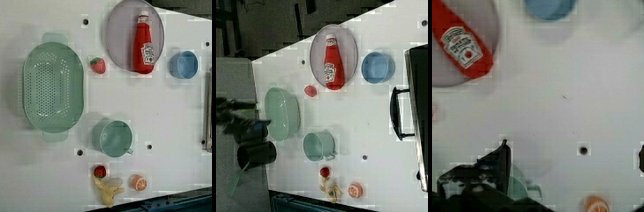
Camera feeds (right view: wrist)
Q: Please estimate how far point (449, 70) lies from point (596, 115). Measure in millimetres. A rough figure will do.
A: 299
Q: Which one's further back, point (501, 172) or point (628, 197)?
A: point (628, 197)
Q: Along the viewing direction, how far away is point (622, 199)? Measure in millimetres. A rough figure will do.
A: 537
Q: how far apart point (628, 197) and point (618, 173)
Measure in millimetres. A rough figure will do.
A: 48
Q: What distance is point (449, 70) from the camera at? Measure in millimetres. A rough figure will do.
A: 497
